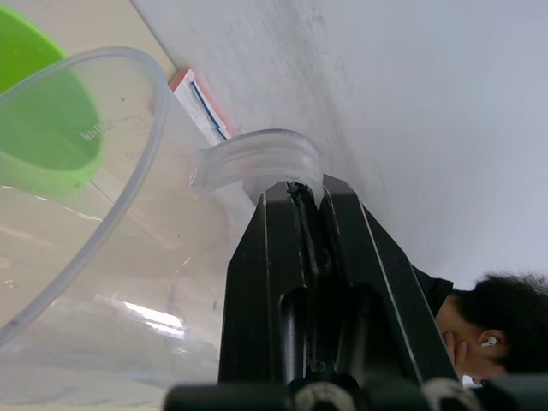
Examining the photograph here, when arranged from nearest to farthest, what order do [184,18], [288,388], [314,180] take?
1. [288,388]
2. [314,180]
3. [184,18]

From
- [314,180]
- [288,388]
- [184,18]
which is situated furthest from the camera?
[184,18]

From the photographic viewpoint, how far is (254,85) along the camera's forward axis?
2.317 feet

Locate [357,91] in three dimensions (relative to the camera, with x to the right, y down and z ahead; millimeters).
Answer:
(178, -237, 720)

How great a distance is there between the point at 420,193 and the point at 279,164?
2.854ft

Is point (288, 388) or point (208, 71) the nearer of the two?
point (288, 388)

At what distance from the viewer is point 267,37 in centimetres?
64.6

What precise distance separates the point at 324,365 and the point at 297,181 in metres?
0.040

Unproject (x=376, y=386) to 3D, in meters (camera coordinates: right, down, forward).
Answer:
(0.017, 0.031, 0.057)

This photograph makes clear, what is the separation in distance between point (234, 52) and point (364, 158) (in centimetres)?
38.7

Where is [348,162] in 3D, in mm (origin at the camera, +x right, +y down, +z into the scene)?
(180, -98, 827)

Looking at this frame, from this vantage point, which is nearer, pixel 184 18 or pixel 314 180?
pixel 314 180

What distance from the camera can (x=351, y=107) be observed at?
2.443ft

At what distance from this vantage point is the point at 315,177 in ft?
0.254

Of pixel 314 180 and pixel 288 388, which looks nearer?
pixel 288 388

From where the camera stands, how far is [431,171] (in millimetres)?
828

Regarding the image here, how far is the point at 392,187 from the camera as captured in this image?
862 mm

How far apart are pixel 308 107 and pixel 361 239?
2.348ft

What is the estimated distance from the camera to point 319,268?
6.2 centimetres

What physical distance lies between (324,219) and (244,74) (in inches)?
26.77

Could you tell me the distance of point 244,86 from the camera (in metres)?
0.707

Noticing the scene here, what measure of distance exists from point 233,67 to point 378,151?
38.7 cm

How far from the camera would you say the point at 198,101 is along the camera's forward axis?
66.2 centimetres
